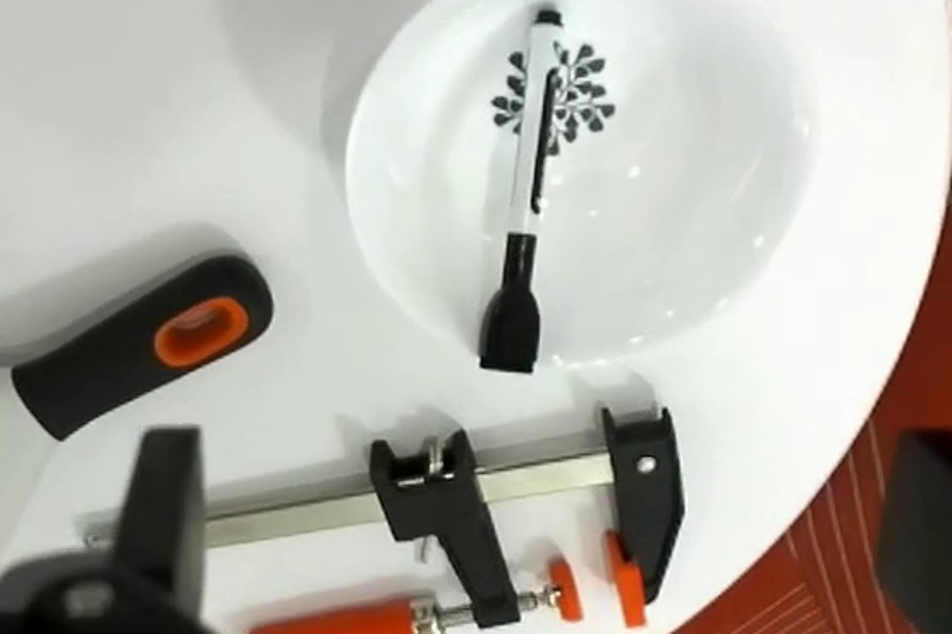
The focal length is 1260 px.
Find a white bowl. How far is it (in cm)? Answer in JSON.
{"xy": [671, 179], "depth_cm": 44.7}
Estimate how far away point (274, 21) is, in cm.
42.9
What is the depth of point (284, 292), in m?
0.484
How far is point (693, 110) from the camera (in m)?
0.436
